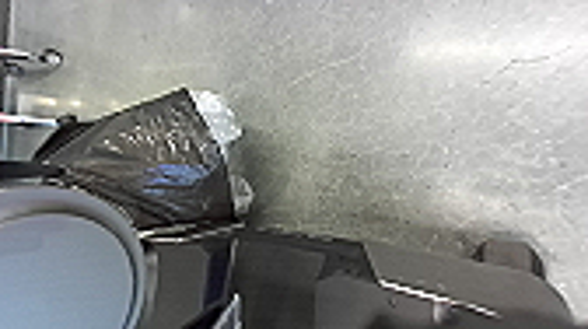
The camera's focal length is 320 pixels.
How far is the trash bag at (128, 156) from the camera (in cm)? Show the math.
Actual size ≈ 20.5 cm
Opposite edges: (117, 115), (149, 226)
Size in the image = sqrt((149 - 117)^2 + (226 - 115)^2) = 116 px
Depth = focal length * actual size / size in the image = 320 * 20.5 / 116 = 56.6 cm
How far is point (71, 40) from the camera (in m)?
1.362
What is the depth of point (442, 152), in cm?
54.5
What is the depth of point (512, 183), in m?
0.489
